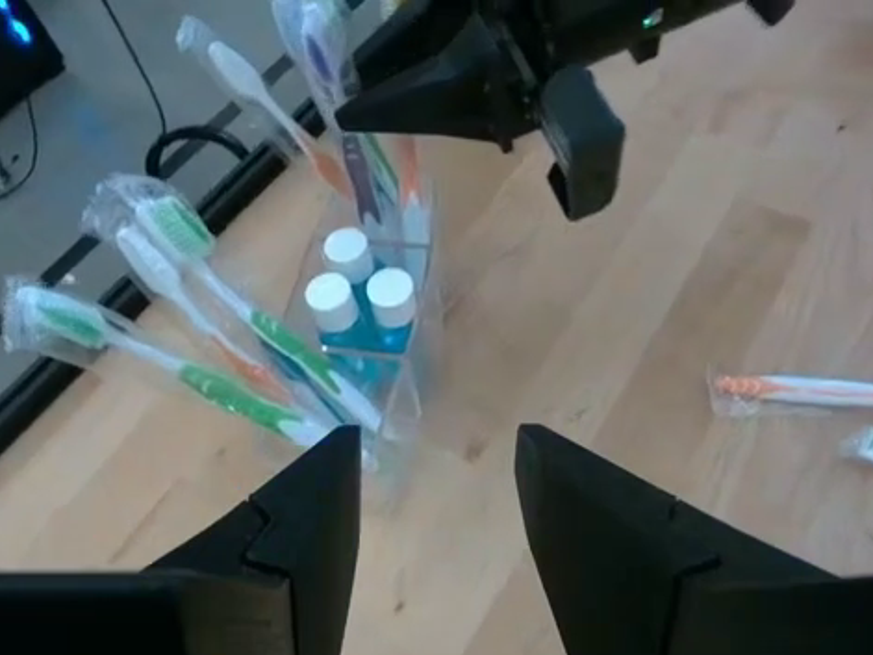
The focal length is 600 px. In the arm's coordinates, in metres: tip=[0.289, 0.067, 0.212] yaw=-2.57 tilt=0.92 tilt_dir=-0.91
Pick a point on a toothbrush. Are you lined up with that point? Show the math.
Toothbrush: at (764, 388)
Spot straight below the gripper: (455, 620)
Gap right in the image ~ 0.174 m
Gap up in the image ~ 0.110 m
Image right, in the arm's axes = (cos(yaw), sin(yaw)) = (cos(-2.57), sin(-2.57)) = (-0.841, -0.541)
Image up, in the arm's axes = (-sin(yaw), cos(yaw)) = (0.541, -0.841)
Move = gap right * image right + gap up * image up = 0.174 * (-0.841, -0.541) + 0.110 * (0.541, -0.841) = (-0.087, -0.187) m
Target = tip + move = (0.289, 0.067) + (-0.087, -0.187) = (0.202, -0.120) m
Length of the move = sqrt((-0.087)**2 + (-0.187)**2) = 0.206 m
Lined up (within 0.02 m)? 0.206 >= 0.02, so no
